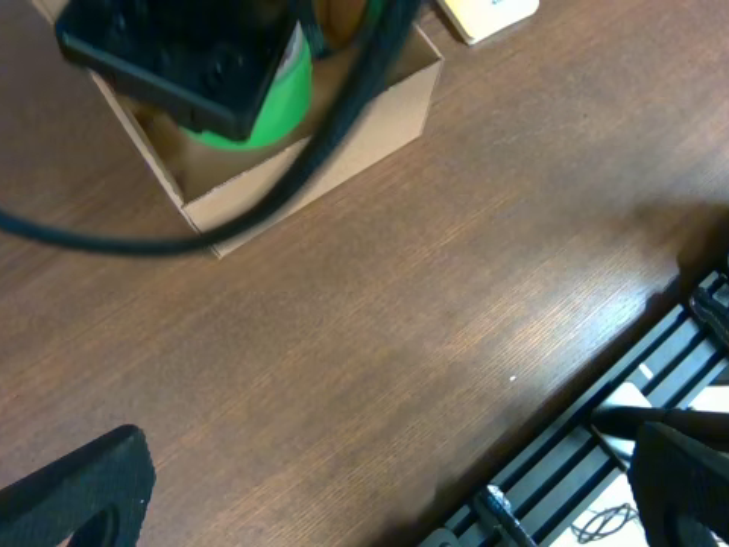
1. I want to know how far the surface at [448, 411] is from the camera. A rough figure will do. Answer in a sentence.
The surface at [448, 411] sits 366 mm from the camera.
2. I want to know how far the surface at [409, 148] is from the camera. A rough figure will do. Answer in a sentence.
The surface at [409, 148] sits 412 mm from the camera.
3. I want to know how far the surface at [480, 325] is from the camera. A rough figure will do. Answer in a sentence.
The surface at [480, 325] sits 382 mm from the camera.
